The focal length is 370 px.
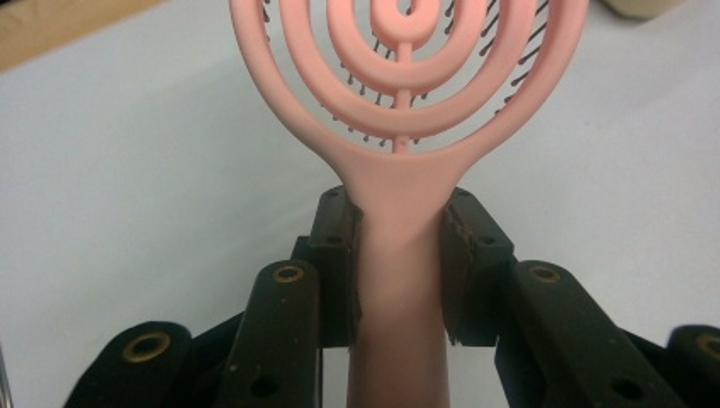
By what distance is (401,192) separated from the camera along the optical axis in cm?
7.8

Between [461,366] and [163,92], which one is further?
[163,92]

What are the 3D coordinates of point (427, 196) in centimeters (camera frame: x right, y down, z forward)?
(1.5, -0.2, 7.8)

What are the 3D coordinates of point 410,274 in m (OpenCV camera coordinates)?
(0.011, 0.015, 0.078)

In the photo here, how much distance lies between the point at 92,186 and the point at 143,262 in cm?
6.2

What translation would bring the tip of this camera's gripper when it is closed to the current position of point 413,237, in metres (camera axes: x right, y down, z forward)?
(0.001, 0.000, -0.034)

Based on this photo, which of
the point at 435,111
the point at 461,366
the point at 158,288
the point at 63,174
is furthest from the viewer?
the point at 63,174

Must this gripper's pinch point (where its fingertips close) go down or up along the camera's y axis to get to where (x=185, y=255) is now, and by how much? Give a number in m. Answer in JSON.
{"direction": "down", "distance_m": 0.022}

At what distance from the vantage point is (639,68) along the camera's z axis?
224mm

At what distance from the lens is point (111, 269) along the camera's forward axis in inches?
7.97

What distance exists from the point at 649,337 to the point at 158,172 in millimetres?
277

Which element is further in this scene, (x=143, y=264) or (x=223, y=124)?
(x=223, y=124)

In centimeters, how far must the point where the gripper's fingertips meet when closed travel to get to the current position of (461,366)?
10.3

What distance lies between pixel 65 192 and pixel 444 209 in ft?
0.788

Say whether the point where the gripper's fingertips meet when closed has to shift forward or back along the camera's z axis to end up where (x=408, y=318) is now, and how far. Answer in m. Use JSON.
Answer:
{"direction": "back", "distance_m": 0.035}

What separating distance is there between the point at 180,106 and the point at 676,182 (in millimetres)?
295

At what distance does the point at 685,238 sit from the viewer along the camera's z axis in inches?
7.45

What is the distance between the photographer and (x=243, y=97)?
0.769ft

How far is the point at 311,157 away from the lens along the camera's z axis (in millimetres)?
217

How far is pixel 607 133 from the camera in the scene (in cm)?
21.1

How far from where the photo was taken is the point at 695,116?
0.212 metres

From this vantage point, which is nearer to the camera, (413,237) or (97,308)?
(413,237)

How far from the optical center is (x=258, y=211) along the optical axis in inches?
8.20

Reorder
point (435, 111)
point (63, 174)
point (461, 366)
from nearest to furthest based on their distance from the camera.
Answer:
point (435, 111)
point (461, 366)
point (63, 174)

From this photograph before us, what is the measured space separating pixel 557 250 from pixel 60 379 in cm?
26.4

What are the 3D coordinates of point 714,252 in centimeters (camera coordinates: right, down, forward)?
(18.1, 2.5, 18.6)

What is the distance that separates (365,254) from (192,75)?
0.722ft
